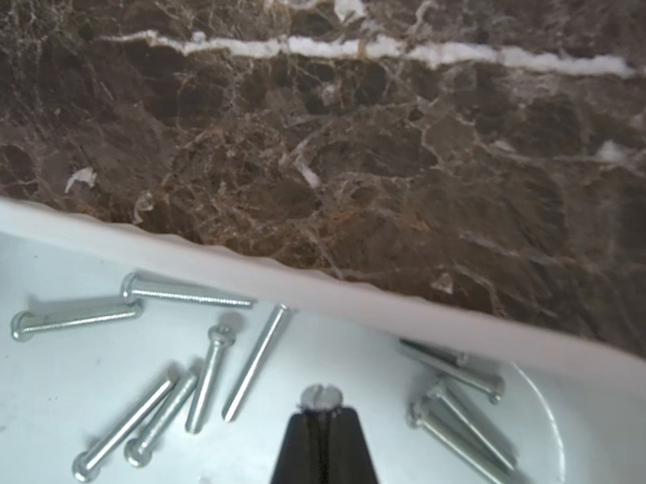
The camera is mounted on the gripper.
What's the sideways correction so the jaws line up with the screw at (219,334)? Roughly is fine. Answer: Left: 31 millimeters.
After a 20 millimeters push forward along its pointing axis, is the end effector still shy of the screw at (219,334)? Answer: Yes.
